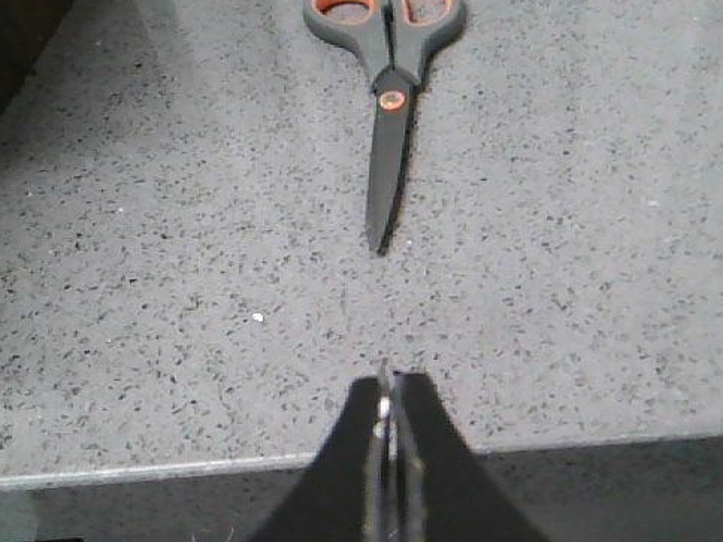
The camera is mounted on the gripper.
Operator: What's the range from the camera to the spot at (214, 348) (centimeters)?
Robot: Roughly 24.4cm
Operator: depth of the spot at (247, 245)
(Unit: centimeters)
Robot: Roughly 27.3cm
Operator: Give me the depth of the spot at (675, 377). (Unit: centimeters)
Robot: Roughly 21.4cm
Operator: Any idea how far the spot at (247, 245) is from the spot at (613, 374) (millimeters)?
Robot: Roughly 136mm
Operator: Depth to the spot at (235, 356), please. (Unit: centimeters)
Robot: Roughly 24.1cm
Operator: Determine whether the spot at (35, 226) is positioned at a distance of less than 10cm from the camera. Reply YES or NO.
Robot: NO
